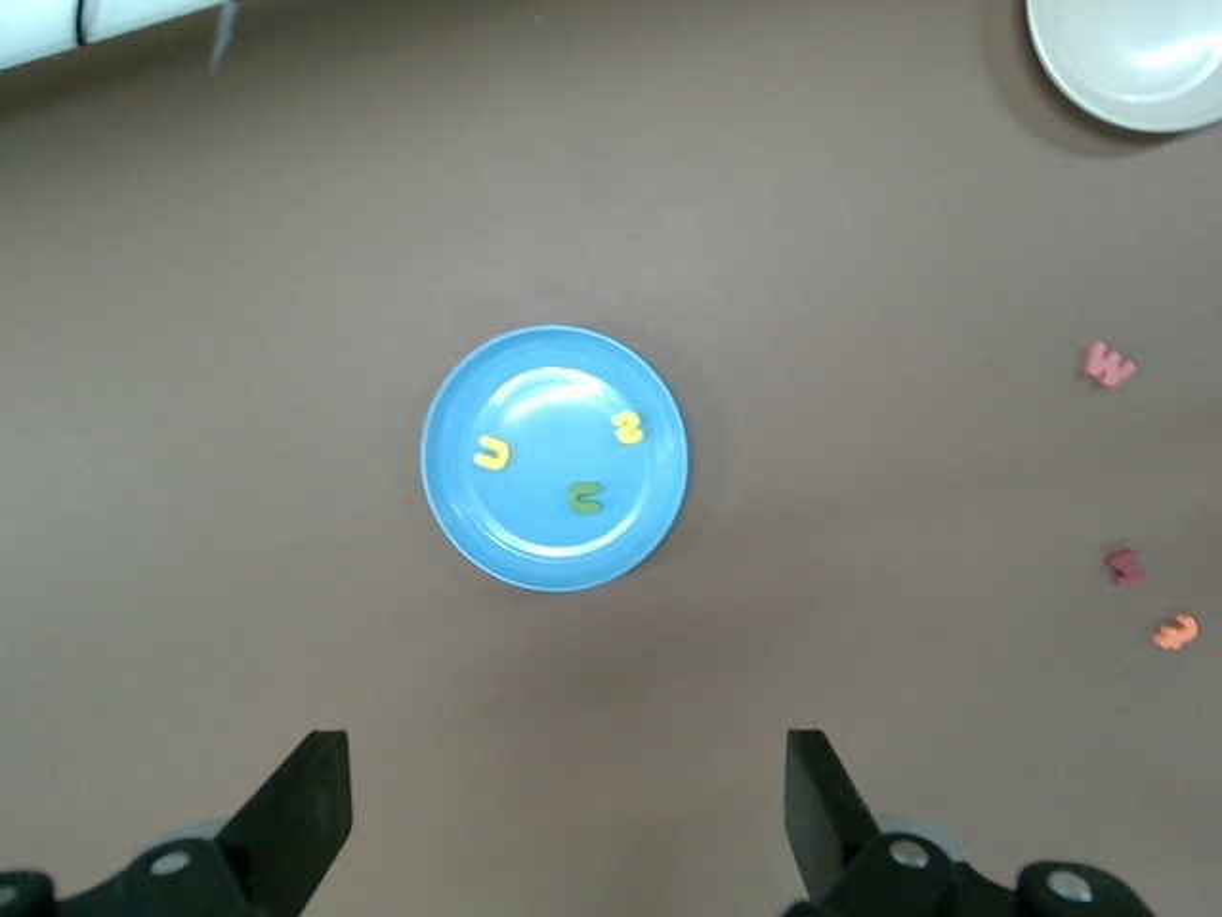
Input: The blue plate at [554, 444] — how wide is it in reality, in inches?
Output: 7.7
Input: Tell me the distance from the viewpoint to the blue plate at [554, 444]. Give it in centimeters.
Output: 56.5
